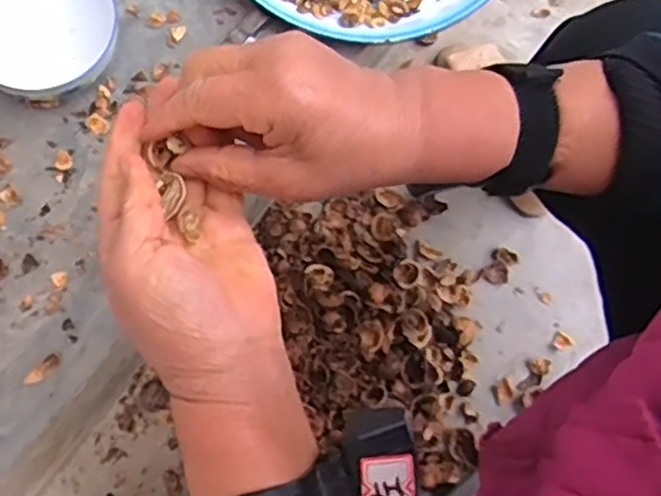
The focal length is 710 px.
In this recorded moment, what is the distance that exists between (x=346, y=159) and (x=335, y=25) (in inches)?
16.30

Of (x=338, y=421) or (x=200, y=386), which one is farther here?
(x=338, y=421)

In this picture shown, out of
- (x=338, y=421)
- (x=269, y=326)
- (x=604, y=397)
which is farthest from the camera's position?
(x=338, y=421)

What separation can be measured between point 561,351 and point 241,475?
66.6 cm

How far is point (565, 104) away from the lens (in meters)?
0.36

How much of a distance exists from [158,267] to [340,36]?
0.45 metres

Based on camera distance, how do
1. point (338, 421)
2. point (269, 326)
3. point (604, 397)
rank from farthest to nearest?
point (338, 421) → point (269, 326) → point (604, 397)

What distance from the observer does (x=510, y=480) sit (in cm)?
40.3

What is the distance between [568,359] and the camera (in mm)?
896

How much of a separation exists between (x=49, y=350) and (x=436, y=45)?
63.6 centimetres

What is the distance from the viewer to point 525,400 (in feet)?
2.87

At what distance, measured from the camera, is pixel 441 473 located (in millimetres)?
834

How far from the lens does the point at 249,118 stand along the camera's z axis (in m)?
0.32

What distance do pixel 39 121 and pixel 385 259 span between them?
0.43 metres

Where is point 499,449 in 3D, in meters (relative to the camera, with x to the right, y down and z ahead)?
(0.091, 0.110, 0.416)

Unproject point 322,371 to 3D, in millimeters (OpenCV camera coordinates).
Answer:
(-13, 135, 806)

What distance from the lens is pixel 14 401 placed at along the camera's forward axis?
1.967 ft

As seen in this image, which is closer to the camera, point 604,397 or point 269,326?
point 604,397

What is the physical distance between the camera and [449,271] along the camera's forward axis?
89.0 cm

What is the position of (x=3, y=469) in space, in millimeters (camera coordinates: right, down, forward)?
(-278, 186, 592)

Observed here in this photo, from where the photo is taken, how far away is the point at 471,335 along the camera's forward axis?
2.872 feet

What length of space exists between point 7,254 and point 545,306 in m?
0.62
